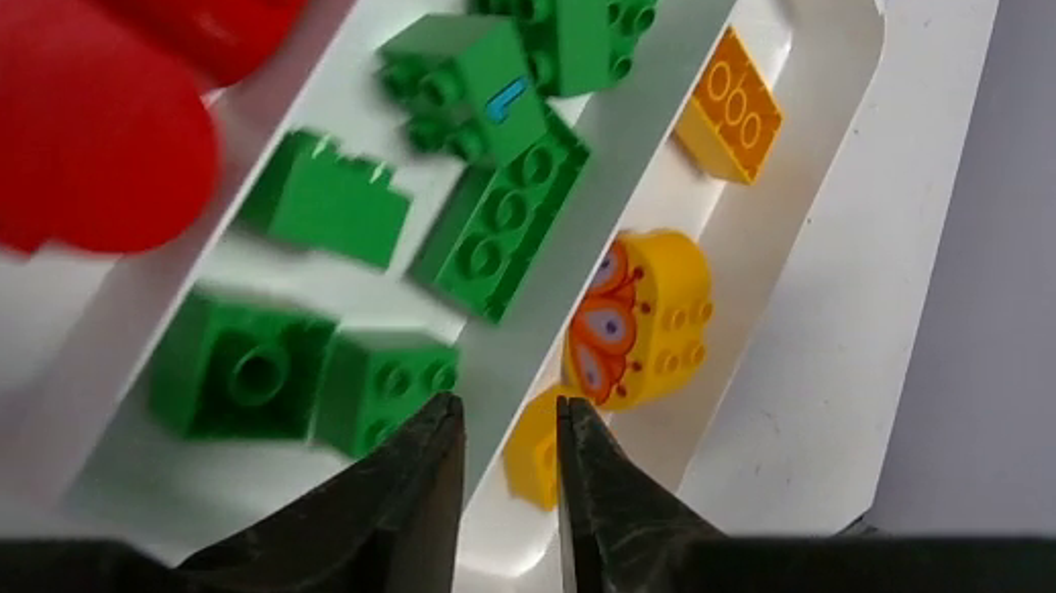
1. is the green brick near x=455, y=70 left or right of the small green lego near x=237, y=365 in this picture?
right
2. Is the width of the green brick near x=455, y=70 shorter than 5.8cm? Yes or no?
yes
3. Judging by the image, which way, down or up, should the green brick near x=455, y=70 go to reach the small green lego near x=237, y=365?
down
